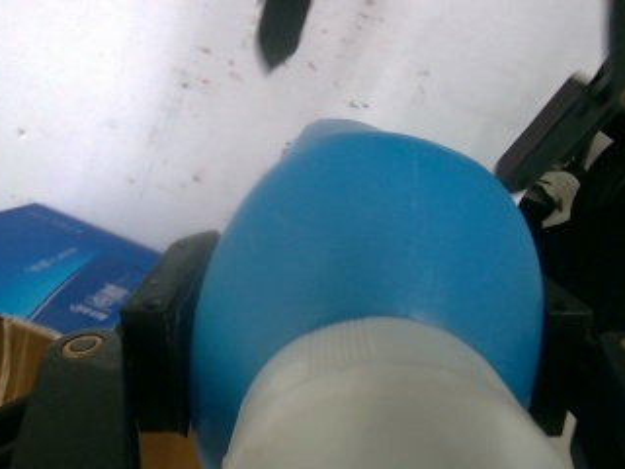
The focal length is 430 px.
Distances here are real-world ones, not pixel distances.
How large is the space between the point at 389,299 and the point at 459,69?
0.325 meters

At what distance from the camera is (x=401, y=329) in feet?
0.199

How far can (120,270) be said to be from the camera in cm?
31.6

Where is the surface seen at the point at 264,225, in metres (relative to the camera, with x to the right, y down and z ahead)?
(-0.008, -0.002, 0.074)

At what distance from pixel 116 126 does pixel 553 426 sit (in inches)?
14.39

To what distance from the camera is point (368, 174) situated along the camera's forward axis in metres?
0.074

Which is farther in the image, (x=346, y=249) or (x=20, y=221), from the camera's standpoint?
(x=20, y=221)

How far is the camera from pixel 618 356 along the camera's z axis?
0.069m

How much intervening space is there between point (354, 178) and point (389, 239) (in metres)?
0.012

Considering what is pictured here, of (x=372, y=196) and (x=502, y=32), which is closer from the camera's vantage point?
(x=372, y=196)

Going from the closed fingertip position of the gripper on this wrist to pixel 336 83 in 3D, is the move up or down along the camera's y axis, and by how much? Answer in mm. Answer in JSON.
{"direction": "up", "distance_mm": 129}

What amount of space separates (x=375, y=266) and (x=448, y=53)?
1.056 ft

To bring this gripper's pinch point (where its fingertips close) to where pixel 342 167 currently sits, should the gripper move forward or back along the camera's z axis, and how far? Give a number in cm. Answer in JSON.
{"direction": "back", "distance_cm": 3.9}

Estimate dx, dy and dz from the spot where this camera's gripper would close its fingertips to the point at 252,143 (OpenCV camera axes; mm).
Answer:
(-54, -84, 240)

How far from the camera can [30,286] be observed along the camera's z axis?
249 mm

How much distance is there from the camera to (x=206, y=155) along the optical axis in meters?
0.356

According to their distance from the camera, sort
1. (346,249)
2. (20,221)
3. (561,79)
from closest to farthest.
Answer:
(346,249) < (20,221) < (561,79)

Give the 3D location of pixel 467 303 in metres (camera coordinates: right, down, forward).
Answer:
(0.025, 0.011, 0.069)

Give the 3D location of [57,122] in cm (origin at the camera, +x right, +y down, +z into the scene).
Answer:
(-21.7, -9.6, 34.8)

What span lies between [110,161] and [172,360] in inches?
13.00

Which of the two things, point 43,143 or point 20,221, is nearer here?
point 20,221

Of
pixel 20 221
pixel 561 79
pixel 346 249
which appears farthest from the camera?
pixel 561 79

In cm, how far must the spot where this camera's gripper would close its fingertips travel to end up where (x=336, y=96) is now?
26.1

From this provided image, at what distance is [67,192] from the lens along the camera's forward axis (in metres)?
0.364

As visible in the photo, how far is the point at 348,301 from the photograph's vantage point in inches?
2.63

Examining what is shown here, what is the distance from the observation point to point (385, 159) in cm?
7.5
